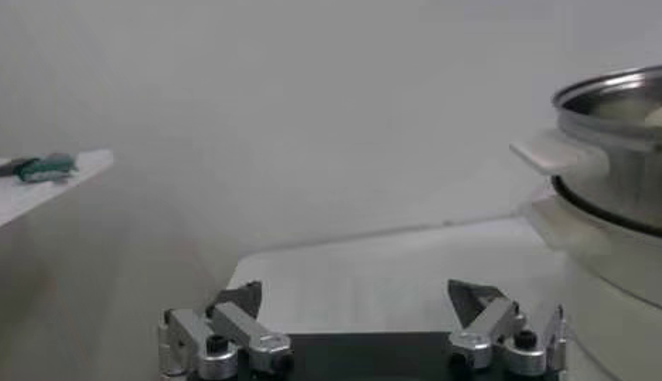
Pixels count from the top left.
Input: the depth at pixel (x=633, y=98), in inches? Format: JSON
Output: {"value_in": 18.0}
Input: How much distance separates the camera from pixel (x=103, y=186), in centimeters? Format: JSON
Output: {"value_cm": 71.1}
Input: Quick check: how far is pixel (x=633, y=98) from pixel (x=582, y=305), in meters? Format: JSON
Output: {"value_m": 0.217}
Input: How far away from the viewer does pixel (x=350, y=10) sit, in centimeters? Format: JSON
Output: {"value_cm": 61.8}
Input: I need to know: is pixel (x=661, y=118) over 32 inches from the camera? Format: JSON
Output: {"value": false}
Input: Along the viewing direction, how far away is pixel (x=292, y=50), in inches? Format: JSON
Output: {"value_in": 25.1}
